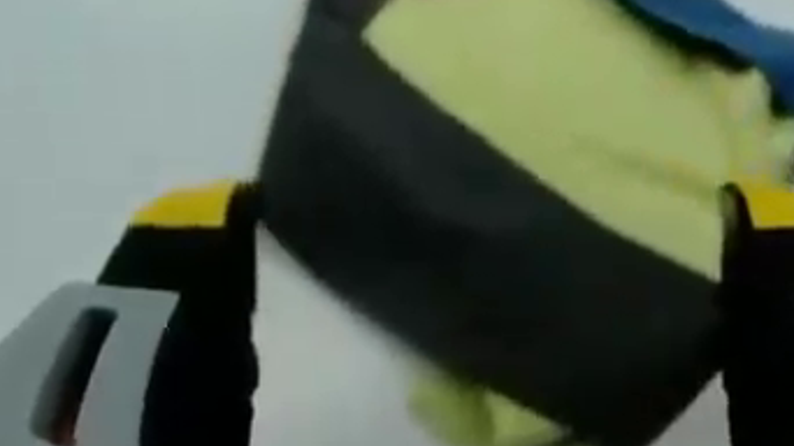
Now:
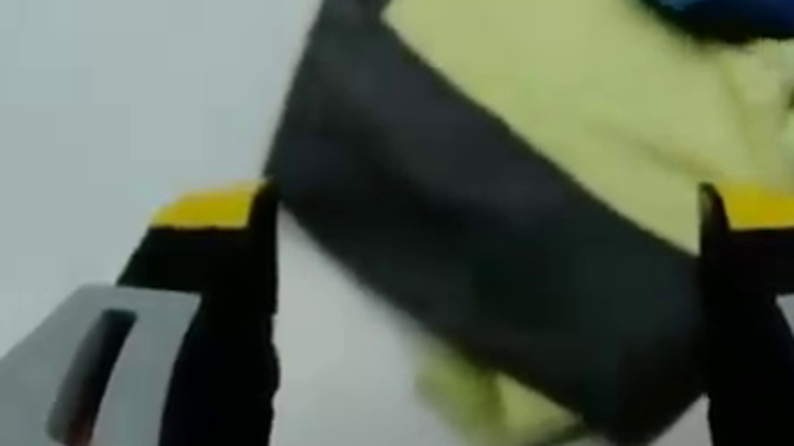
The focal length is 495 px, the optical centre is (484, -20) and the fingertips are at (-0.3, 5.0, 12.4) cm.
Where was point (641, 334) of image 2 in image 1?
[630, 346]
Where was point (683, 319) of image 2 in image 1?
[676, 329]
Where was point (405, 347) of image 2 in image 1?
[394, 367]
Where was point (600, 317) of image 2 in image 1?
[587, 330]
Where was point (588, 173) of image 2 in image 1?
[572, 186]
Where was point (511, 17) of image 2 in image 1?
[493, 31]
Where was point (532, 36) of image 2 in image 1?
[515, 49]
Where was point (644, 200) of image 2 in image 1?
[629, 212]
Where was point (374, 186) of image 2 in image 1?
[360, 211]
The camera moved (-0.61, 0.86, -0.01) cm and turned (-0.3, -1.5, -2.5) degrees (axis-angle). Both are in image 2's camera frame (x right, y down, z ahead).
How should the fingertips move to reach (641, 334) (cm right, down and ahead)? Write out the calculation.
Match in image 1: (630, 346)
Lens distortion: too large to triangulate
Estimated depth ≈ 14.6 cm
Right of the camera ≈ 6.0 cm
Down from the camera ≈ 13.5 cm
Offset = (right, down, depth) - fingertips = (6.0, 13.5, 14.6) - (-0.3, 5.0, 12.4) = (6.3, 8.5, 2.2) cm
Would closing now pinch that exact spot? no
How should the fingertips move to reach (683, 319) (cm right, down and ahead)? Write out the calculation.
Match in image 1: (676, 329)
Lens distortion: too large to triangulate
Estimated depth ≈ 15.0 cm
Right of the camera ≈ 7.9 cm
Down from the camera ≈ 13.5 cm
Offset = (right, down, depth) - fingertips = (7.9, 13.5, 15.0) - (-0.3, 5.0, 12.4) = (8.2, 8.5, 2.6) cm
Would closing now pinch that exact spot? no
